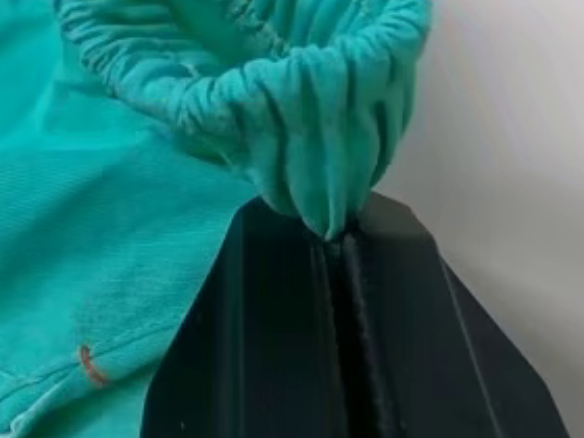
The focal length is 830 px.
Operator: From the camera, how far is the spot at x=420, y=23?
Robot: The spot at x=420, y=23 sits about 7.4 cm away.
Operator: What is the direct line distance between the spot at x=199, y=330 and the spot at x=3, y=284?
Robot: I get 6.5 cm.
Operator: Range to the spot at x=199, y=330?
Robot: It's about 6.7 cm away.
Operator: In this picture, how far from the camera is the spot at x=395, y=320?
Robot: 6.9 cm.
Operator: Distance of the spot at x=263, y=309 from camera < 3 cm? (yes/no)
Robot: no
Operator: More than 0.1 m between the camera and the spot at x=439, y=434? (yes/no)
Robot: no
